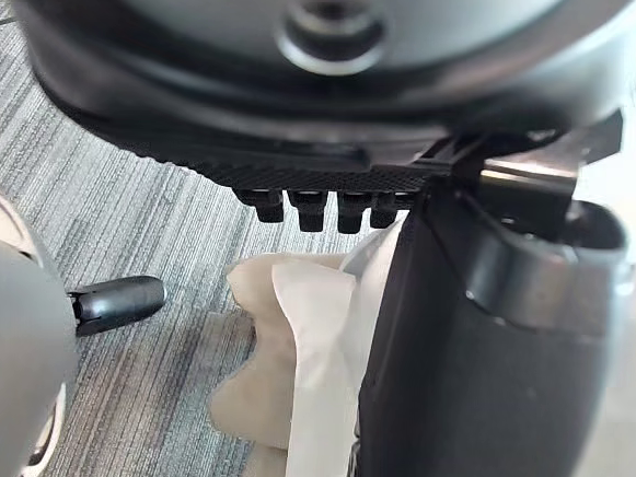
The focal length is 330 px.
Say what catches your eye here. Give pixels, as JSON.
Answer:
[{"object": "beige bed skirt", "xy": [262, 373]}]

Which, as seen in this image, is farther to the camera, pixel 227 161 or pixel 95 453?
pixel 95 453

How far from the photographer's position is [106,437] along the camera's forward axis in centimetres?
48.1

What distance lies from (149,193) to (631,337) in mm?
614

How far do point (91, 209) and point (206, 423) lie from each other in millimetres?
382

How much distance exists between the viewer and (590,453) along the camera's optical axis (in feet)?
0.32

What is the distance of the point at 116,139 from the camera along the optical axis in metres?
0.07

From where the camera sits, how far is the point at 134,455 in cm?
48.6

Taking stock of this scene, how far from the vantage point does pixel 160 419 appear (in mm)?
504

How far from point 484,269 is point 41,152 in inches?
26.64

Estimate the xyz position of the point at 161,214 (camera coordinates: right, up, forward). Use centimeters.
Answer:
(-26.0, 3.9, 56.6)

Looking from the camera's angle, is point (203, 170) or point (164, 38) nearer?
point (164, 38)

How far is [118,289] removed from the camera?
459mm

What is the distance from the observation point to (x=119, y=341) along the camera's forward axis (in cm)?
51.0

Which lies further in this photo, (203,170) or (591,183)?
(591,183)

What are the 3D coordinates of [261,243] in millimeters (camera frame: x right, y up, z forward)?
(-104, -10, 611)

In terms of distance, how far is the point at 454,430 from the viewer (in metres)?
0.05

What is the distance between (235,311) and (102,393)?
21.4cm
